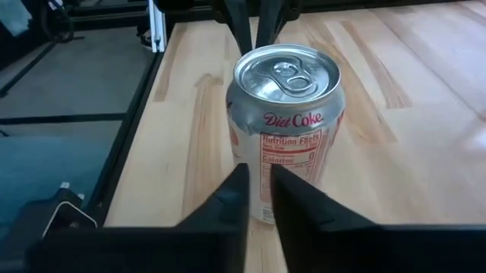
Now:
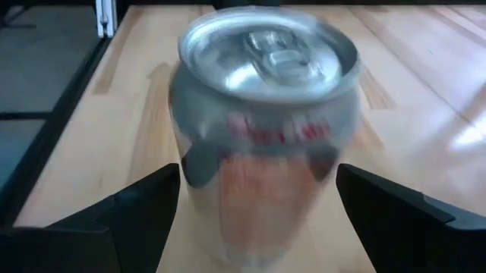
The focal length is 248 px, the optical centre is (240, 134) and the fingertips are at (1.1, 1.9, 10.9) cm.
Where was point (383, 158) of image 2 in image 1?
[397, 151]
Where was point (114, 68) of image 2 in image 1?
[168, 79]
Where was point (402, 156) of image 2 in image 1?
[414, 149]
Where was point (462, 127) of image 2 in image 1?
[478, 124]
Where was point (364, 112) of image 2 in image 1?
[382, 112]
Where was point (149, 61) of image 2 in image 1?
[195, 72]
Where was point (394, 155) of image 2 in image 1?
[407, 149]
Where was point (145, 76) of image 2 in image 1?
[192, 85]
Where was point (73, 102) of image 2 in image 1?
[141, 106]
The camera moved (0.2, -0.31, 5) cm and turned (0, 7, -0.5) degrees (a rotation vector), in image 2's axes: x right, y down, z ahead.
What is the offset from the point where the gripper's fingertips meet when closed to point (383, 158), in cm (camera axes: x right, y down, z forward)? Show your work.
In image 1: (397, 151)
Lens distortion: small
With the camera's turn undone = (397, 151) rotated by (0, -7, 0.5) degrees = (357, 151)
Parallax in x = 357 - 383 = -26 px
Pixels from centre = 357 - 240 = 117 px
Depth = (focal length * move right - pixels from centre * move ahead) / parallax = (248 * 0.2 - 117 * 5) / (-26) = (49.6 - 585) / (-26) = -535.4 / (-26) = 20.6 cm
Right of the camera = (x - centre x) * depth / focal length = (383 - 240) * 20.6 / 248 = 11.9 cm
Down from the camera = (y - centre y) * depth / focal length = (158 - 134) * 20.6 / 248 = 2.0 cm
From the fingertips = (right, down, depth) - fingertips = (11.9, 2.0, 20.6) - (1.1, 1.9, 10.9) = (10.8, 0.1, 9.7) cm
Between the fingers? no
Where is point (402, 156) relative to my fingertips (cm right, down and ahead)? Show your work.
In image 1: (414, 149)
Lens distortion: small
With the camera's turn undone = (414, 149) rotated by (0, -7, 0.5) degrees = (372, 149)
Parallax in x = 372 - 402 = -30 px
Pixels from centre = 372 - 240 = 132 px
Depth = (focal length * move right - pixels from centre * move ahead) / parallax = (248 * 0.2 - 132 * 5) / (-30) = (49.6 - 660) / (-30) = -610.4 / (-30) = 20.3 cm
Right of the camera ≈ 13.4 cm
Down from the camera ≈ 1.9 cm
From the fingertips = (right, down, depth) - fingertips = (13.4, 1.9, 20.3) - (1.1, 1.9, 10.9) = (12.3, 0.0, 9.4) cm
Between the fingers? no
